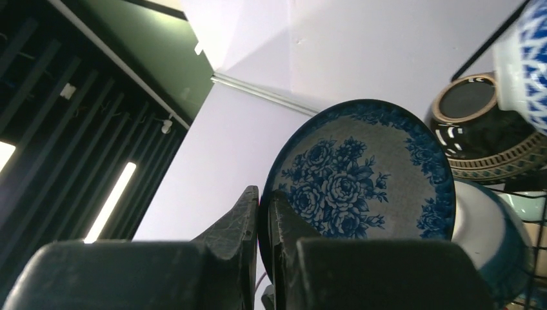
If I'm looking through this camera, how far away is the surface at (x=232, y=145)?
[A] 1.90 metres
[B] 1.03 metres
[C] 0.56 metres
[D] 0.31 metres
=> B
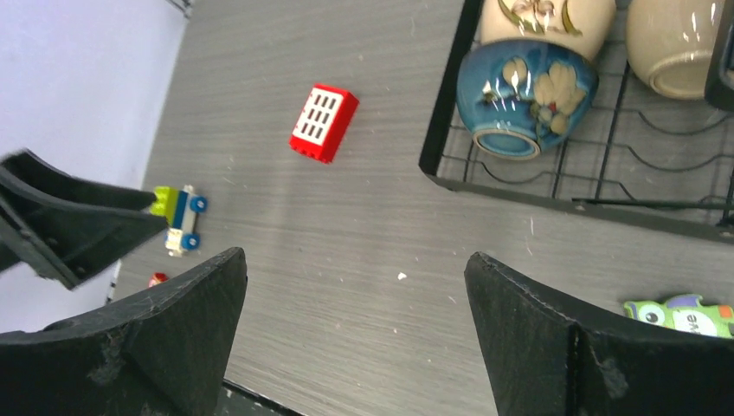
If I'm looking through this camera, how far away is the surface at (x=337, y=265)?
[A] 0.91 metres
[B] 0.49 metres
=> B
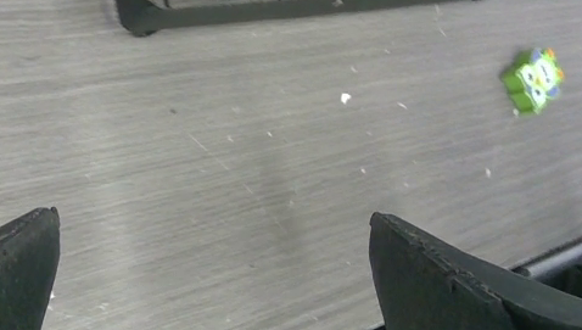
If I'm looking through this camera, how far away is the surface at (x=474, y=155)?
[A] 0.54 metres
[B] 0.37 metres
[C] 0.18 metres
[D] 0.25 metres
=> A
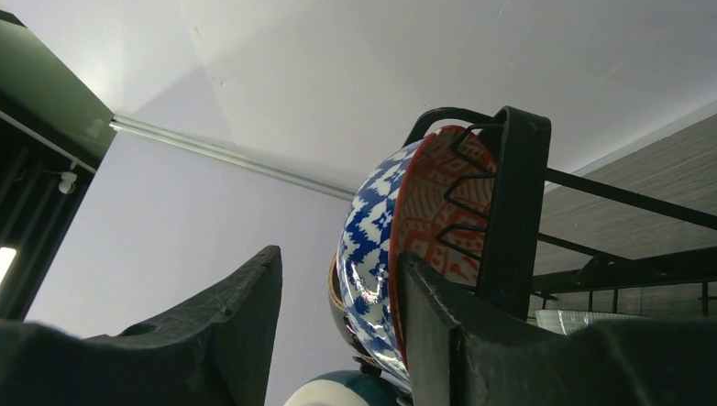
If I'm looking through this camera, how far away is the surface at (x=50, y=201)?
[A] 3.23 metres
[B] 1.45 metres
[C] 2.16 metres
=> C
